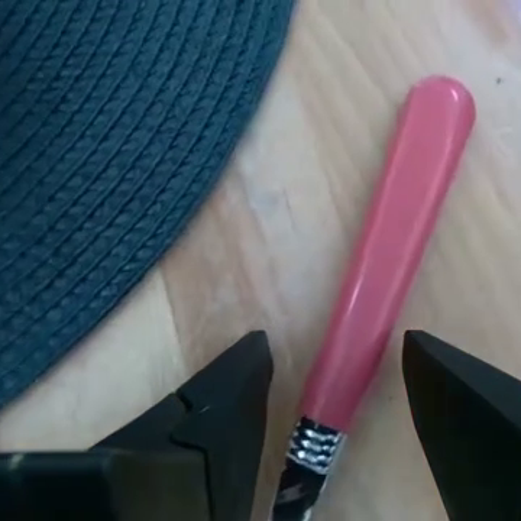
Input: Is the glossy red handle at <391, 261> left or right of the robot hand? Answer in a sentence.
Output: With the gripper as reference, the glossy red handle at <391, 261> sits to the right.
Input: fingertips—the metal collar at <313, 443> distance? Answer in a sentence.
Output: The metal collar at <313, 443> is located 23 millimeters from the end effector's fingertips.
